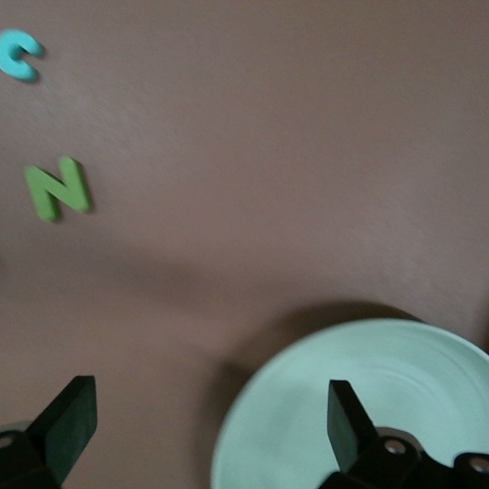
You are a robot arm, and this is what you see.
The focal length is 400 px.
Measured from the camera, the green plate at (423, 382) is 25.1 cm away.
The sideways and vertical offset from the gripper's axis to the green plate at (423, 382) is 12.9 cm to the right and 3.1 cm down.
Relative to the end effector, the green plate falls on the right.
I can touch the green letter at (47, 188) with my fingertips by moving 10.0 cm to the left, 9.1 cm up and 7.1 cm forward.
